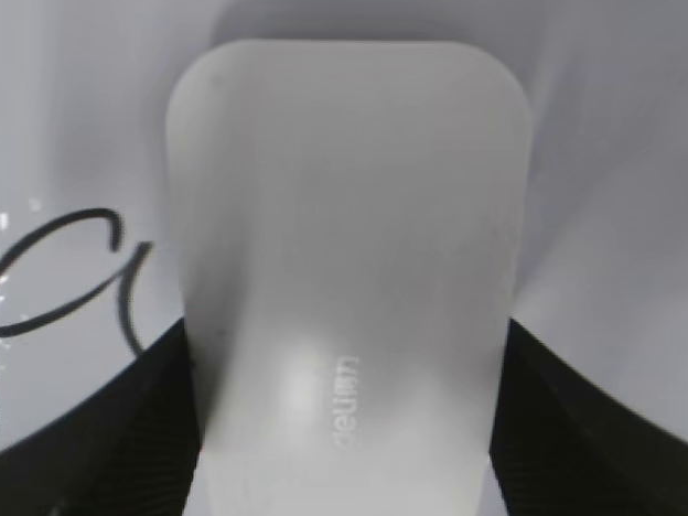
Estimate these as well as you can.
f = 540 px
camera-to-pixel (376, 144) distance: 96mm
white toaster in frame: NO
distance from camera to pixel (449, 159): 97mm
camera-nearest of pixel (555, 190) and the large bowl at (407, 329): No large bowl in view
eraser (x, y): (346, 247)
